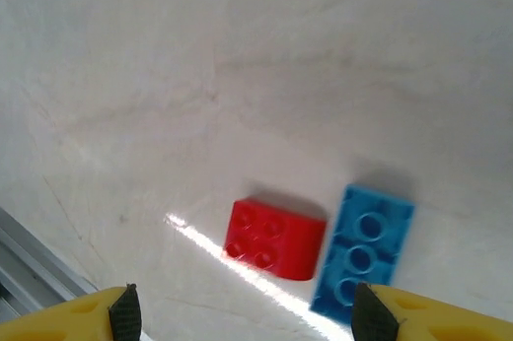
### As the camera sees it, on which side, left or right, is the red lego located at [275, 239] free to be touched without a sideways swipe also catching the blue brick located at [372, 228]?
left

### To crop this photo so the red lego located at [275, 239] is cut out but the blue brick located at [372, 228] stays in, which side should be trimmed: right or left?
left

